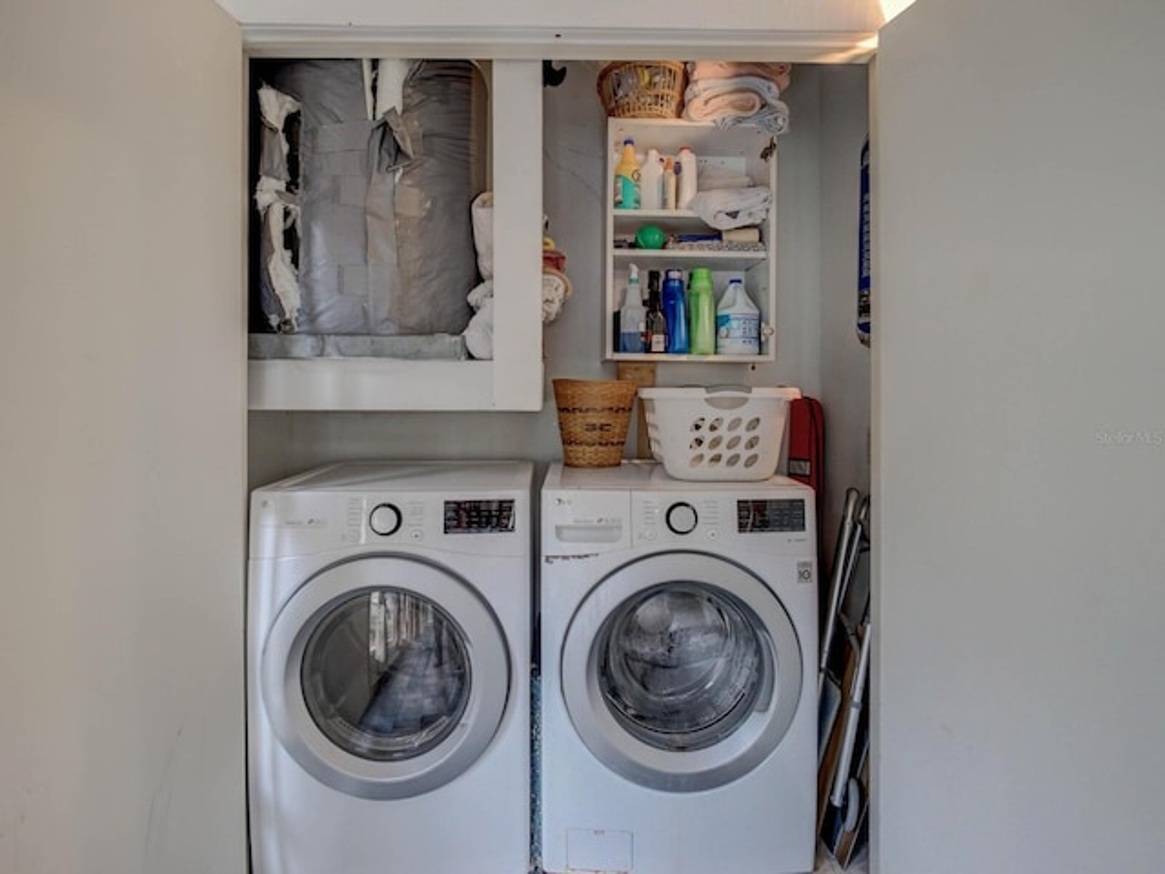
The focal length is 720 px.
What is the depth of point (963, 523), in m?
1.373
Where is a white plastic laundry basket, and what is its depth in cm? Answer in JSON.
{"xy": [718, 430], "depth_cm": 179.2}
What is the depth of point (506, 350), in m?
1.699
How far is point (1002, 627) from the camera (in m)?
1.319
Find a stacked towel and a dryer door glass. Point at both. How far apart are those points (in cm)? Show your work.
Stacked towel: at (738, 93), depth ~ 189.2 cm
Dryer door glass: at (386, 674), depth ~ 178.0 cm
Offset in the image plane ~ 173.7 cm
Depth offset = 189.2 - 178.0 = 11.2 cm
Total distance = sqrt(offset in the image plane**2 + depth offset**2) = sqrt(173.7**2 + 11.2**2) = 174.1 cm
